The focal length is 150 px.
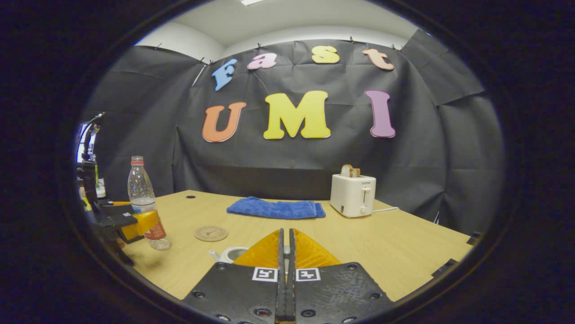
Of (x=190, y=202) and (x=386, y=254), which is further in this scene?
(x=190, y=202)

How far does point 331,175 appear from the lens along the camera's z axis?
740 millimetres

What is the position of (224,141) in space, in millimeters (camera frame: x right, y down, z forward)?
(-393, -250, 880)

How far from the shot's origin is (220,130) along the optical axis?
881mm

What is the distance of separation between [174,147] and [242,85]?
28.80 inches

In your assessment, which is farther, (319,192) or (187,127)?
(187,127)

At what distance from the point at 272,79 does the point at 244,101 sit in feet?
0.837

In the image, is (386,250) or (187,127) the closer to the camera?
(386,250)

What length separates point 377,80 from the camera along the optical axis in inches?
23.20

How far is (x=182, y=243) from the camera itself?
0.259 metres

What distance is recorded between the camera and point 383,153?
65.3 cm

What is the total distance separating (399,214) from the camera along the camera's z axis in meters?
0.452

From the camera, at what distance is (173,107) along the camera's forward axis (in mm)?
777

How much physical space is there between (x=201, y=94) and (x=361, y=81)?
1198 mm

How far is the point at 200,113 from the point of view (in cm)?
92.2

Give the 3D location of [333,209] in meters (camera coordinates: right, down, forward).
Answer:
(0.213, 0.166, 0.624)

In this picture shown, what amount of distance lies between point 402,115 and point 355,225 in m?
0.724

